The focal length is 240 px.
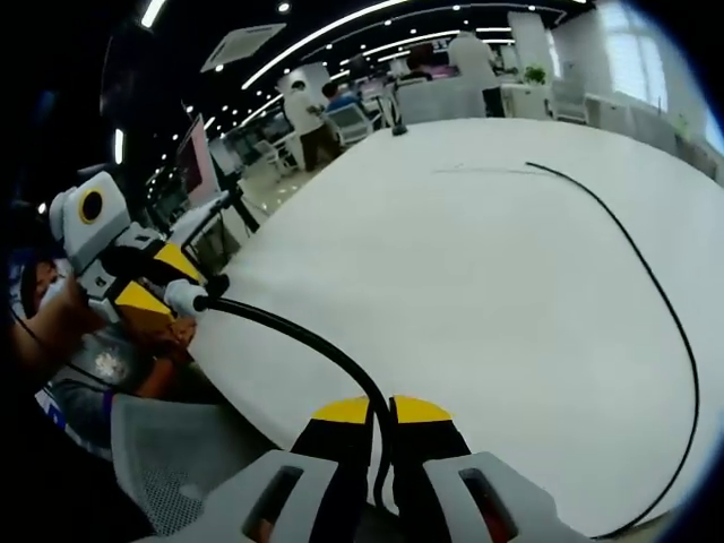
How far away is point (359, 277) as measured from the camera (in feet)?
1.11

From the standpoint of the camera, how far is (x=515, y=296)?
229 millimetres

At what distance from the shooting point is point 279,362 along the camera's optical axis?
281 millimetres

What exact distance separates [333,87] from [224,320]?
115.00 inches

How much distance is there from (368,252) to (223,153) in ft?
19.33

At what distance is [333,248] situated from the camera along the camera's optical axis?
1.360 ft

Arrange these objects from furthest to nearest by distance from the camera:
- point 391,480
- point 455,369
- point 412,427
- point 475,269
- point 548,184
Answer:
point 548,184 → point 475,269 → point 455,369 → point 391,480 → point 412,427

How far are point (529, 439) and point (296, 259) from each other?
0.44 m

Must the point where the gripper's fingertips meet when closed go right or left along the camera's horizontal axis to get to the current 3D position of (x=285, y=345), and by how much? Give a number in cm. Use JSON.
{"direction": "left", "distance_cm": 12.0}

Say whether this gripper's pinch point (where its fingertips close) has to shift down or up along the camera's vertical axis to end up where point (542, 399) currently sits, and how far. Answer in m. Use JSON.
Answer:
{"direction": "down", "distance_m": 0.042}

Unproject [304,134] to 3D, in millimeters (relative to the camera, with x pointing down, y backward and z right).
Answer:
(-2098, -2881, -974)

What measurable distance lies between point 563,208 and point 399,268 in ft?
0.97

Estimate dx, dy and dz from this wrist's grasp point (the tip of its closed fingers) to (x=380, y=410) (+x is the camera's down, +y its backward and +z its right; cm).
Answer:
(0.1, 2.3, 0.0)

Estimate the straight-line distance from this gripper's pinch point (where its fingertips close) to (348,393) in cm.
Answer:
11.6

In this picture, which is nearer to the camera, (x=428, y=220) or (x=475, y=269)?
(x=475, y=269)

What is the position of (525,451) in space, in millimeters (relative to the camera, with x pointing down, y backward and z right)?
(140, -126, 124)

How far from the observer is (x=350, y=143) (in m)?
2.65

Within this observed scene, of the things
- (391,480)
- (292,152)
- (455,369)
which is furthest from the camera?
(292,152)

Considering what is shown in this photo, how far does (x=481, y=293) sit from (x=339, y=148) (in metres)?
3.55

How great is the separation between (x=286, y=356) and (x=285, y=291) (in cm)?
12.9

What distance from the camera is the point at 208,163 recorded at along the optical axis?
1.509 ft

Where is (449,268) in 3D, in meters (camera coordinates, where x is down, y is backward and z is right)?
(-0.014, -0.291, 0.097)

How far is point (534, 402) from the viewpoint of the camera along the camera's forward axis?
151 mm

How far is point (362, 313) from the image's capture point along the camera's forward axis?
0.954 ft

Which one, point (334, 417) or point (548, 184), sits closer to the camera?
point (334, 417)

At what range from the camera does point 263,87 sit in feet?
12.66

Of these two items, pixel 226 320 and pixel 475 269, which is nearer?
pixel 475 269
